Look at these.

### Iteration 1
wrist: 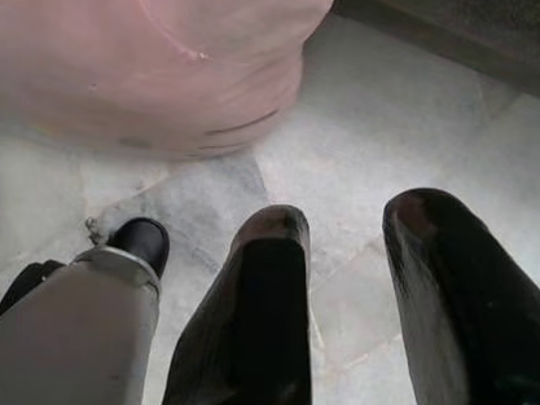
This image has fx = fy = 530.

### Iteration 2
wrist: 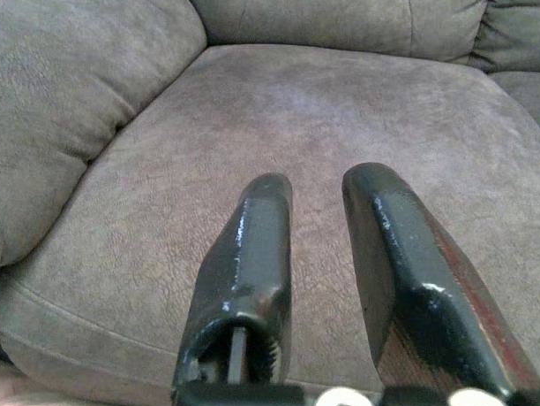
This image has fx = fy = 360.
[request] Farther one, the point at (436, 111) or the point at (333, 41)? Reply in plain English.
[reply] Between the point at (436, 111) and the point at (333, 41), the one lying at greater depth is the point at (333, 41).
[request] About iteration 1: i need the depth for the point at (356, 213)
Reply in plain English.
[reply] The distance from the camera to the point at (356, 213) is 25.4 in.
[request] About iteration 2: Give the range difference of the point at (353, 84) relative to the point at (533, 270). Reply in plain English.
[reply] The camera's distance to the point at (353, 84) is greater than its distance to the point at (533, 270) by 6.5 in.
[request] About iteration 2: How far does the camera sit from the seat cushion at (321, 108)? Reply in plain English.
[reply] The seat cushion at (321, 108) sits 15.5 in from the camera.
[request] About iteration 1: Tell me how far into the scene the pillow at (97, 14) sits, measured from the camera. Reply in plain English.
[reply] Seen from the camera, the pillow at (97, 14) lies at a depth of 13.4 in.
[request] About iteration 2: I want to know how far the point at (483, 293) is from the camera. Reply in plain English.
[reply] The camera sees the point at (483, 293) at a depth of 2.4 in.
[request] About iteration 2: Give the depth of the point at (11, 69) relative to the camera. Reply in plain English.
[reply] In camera coordinates, the point at (11, 69) has a depth of 11.3 in.
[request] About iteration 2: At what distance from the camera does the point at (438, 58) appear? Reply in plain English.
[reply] Looking through the camera, the point at (438, 58) is about 22.7 in away.
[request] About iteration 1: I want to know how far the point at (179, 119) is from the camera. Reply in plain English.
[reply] Along the camera's viewing axis, the point at (179, 119) is 16.9 in out.
